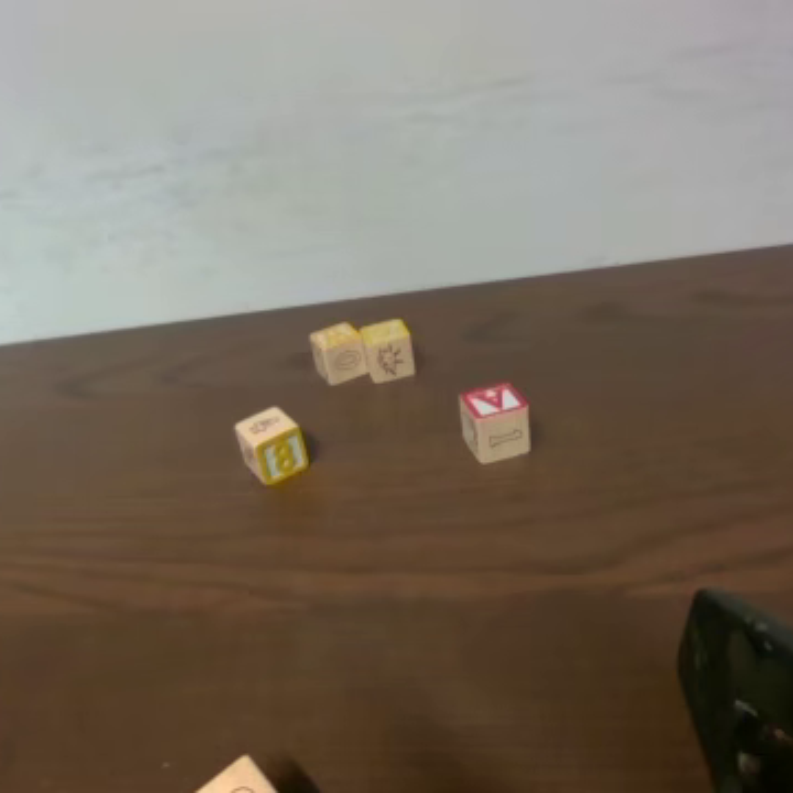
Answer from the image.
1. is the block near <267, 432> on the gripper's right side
no
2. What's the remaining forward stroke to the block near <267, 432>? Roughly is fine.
Around 29 centimetres to go.
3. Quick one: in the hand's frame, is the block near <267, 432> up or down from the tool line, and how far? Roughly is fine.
Move 12 centimetres down.
